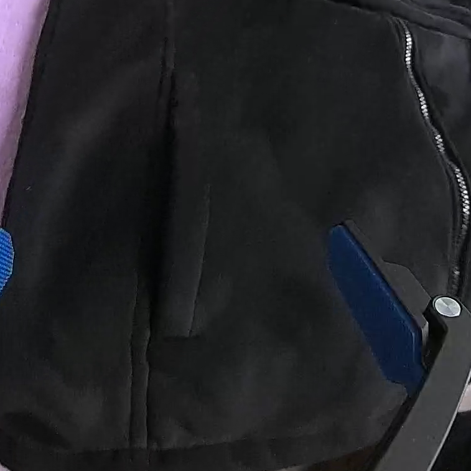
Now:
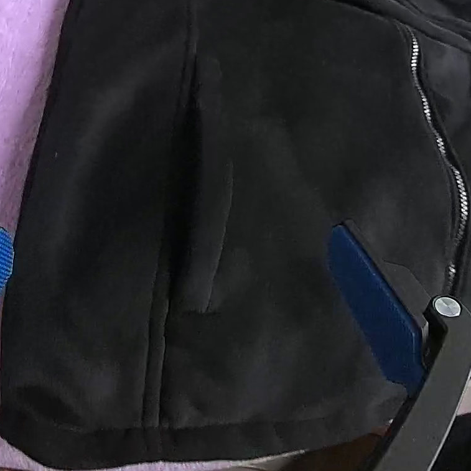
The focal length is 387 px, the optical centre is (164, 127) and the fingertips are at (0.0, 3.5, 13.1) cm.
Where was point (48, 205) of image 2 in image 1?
[24, 238]
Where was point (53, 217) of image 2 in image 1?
[30, 250]
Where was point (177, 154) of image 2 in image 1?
[154, 176]
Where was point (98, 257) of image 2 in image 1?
[76, 287]
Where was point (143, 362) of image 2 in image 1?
[128, 386]
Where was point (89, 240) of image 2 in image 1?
[66, 271]
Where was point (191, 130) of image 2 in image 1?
[168, 152]
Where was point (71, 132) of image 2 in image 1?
[45, 163]
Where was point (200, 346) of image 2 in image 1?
[184, 368]
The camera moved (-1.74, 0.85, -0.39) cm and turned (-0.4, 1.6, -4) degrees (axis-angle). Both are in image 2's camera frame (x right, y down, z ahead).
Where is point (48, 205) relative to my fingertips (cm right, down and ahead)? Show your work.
Same point in image 1: (24, 238)
Lens distortion: too large to triangulate
Estimated depth ≈ 15.3 cm
Right of the camera ≈ -4.8 cm
Down from the camera ≈ 3.3 cm
Offset = (right, down, depth) - fingertips = (-4.8, 3.3, 15.3) - (0.0, 3.5, 13.1) = (-4.8, -0.2, 2.2) cm
Between the fingers? no
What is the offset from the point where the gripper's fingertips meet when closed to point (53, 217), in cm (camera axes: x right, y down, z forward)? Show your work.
Same point in image 1: (30, 250)
Lens distortion: too large to triangulate
Estimated depth ≈ 15.1 cm
Right of the camera ≈ -4.6 cm
Down from the camera ≈ 3.7 cm
Offset = (right, down, depth) - fingertips = (-4.6, 3.7, 15.1) - (0.0, 3.5, 13.1) = (-4.6, 0.2, 2.0) cm
Between the fingers? no
